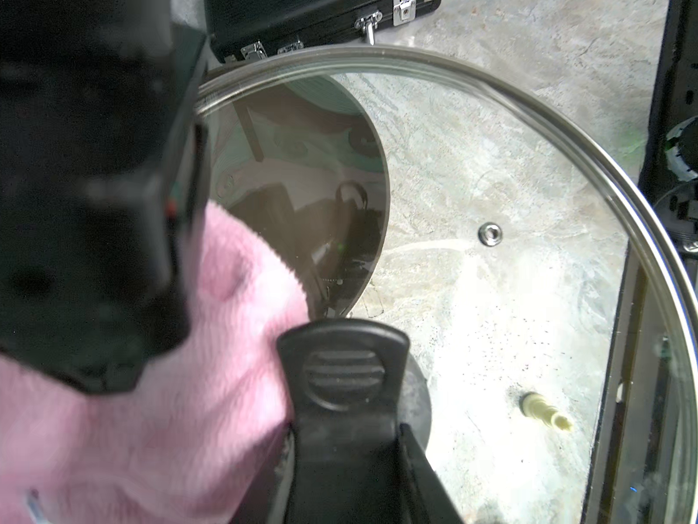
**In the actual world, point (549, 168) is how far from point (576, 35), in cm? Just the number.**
15.7

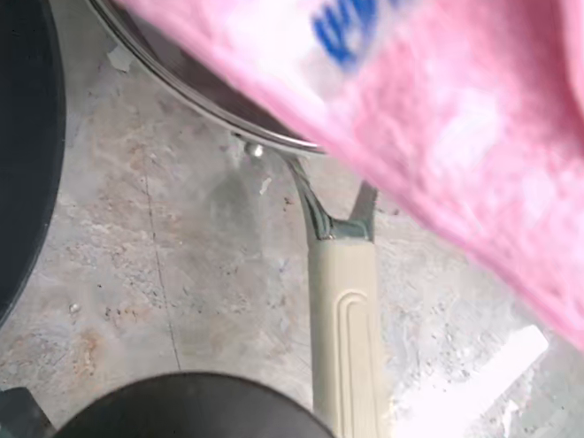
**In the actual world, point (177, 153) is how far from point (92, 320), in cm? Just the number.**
10.5

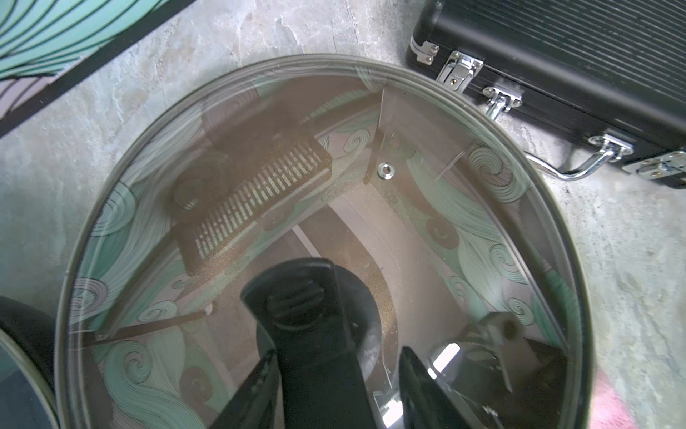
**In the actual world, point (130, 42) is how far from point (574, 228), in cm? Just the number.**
50.1

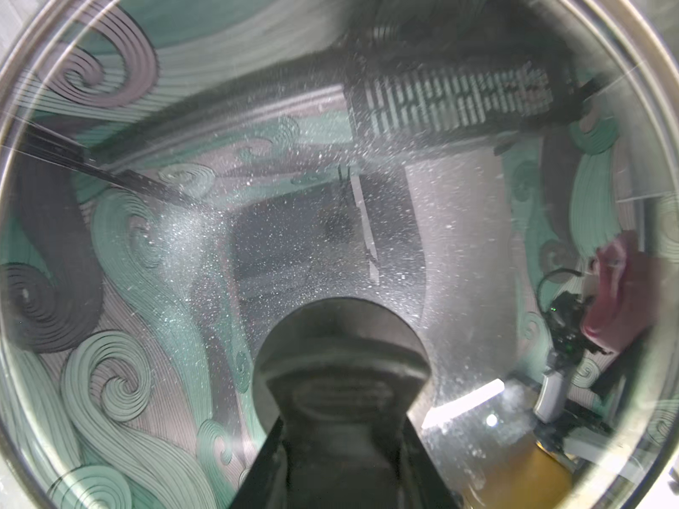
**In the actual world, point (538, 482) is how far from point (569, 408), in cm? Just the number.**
3.2

